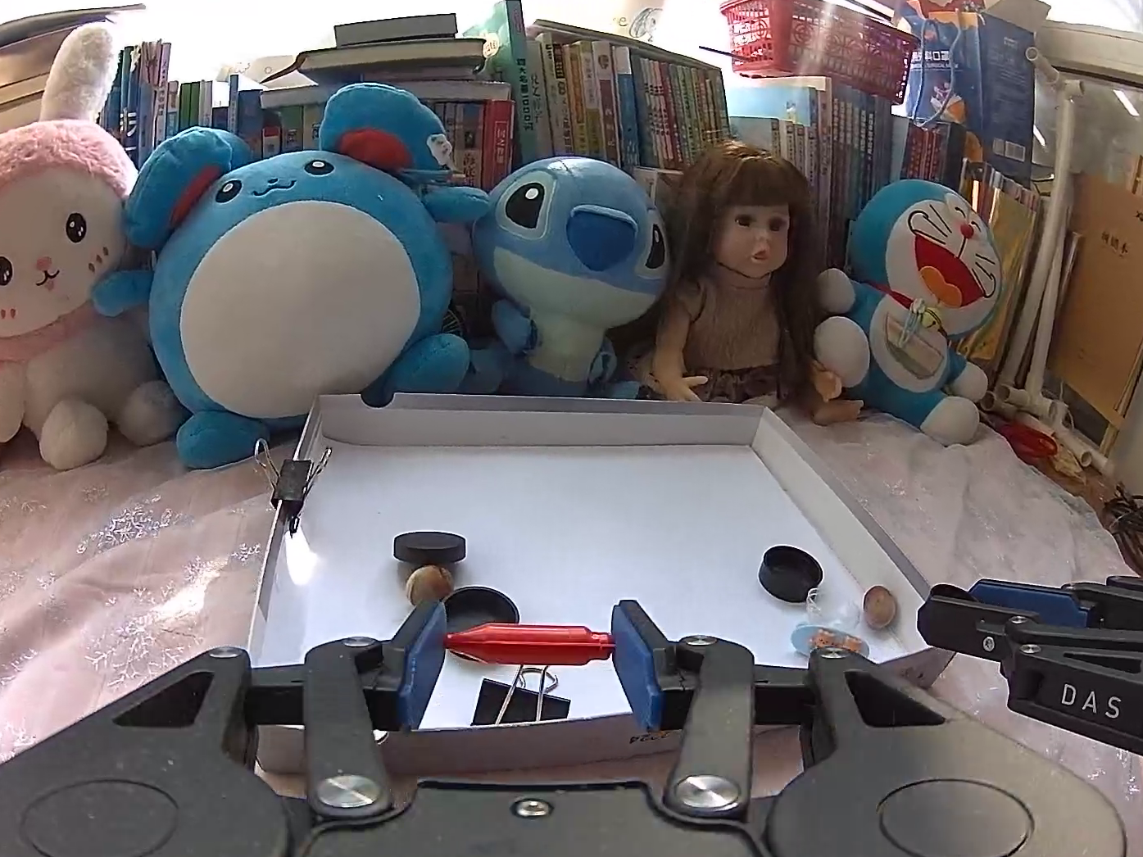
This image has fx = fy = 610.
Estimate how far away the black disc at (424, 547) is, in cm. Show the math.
Actual size ≈ 3.2 cm
Edge pixels: (393, 550), (465, 545)
Size in the image = √((465 - 393)² + (550 - 545)²) = 72 px
Distance from the camera = focal length × actual size / size in the image = 610 × 3.2 / 72 = 27.1 cm
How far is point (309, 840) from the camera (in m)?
0.050
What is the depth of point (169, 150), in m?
0.284
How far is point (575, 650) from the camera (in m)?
0.148
